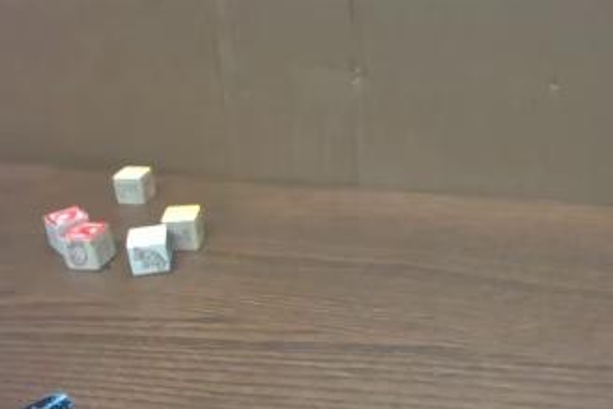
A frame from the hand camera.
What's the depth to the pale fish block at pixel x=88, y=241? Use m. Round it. 0.49 m
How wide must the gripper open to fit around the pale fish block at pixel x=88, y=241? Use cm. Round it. 4 cm
